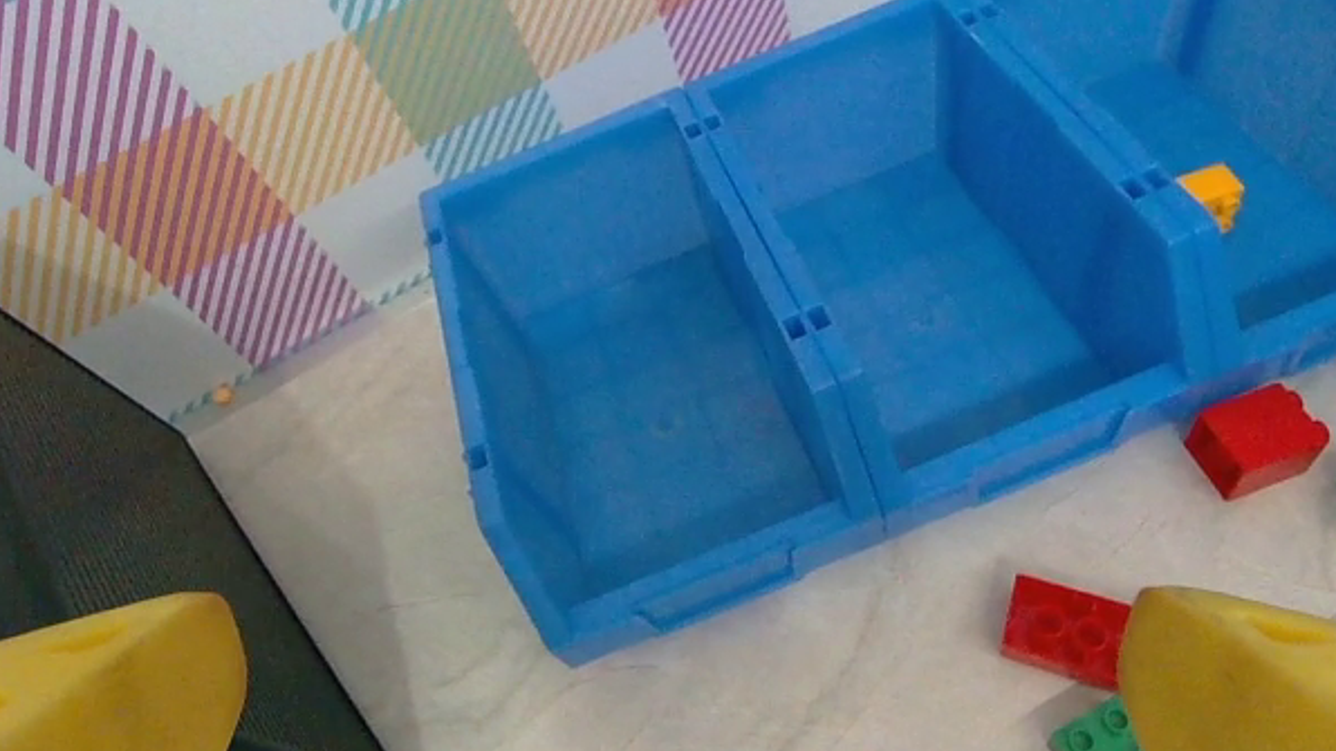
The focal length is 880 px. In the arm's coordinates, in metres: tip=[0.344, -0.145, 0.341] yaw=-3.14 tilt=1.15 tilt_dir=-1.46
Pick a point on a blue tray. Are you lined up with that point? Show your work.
Blue tray: at (796, 330)
Going straight down, the gripper lands: below the image
Gap right in the image ≈ 0.005 m
Gap up in the image ≈ 0.196 m
Image right, in the arm's axes = (cos(yaw), sin(yaw)) = (cos(-3.14), sin(-3.14)) = (-1.000, -0.002)
Image up, in the arm's axes = (-sin(yaw), cos(yaw)) = (0.002, -1.000)
Move = gap right × image right + gap up × image up = 0.005 × (-1.000, -0.002) + 0.196 × (0.002, -1.000) = (-0.005, -0.196) m
Target = tip + move = (0.344, -0.145) + (-0.005, -0.196) = (0.339, -0.341) m
Distance to move = √((-0.005)² + (-0.196)²) = 0.196 m
Lined up (within 0.02 m)? 0.196 ≥ 0.02, so no
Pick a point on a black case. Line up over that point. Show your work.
Black case: at (99, 530)
Going straight down, the gripper lands: below the image
Gap right in the image ≈ -0.255 m
Gap up in the image ≈ 0.109 m
Image right, in the arm's axes = (cos(yaw), sin(yaw)) = (cos(-3.14), sin(-3.14)) = (-1.000, -0.002)
Image up, in the arm's axes = (-sin(yaw), cos(yaw)) = (0.002, -1.000)
Move = gap right × image right + gap up × image up = -0.255 × (-1.000, -0.002) + 0.109 × (0.002, -1.000) = (0.255, -0.108) m
Target = tip + move = (0.344, -0.145) + (0.255, -0.108) = (0.599, -0.253) m
Distance to move = √(0.255² + (-0.108)²) = 0.277 m
Lined up before the move (within 0.02 m)? 0.277 ≥ 0.02, so no
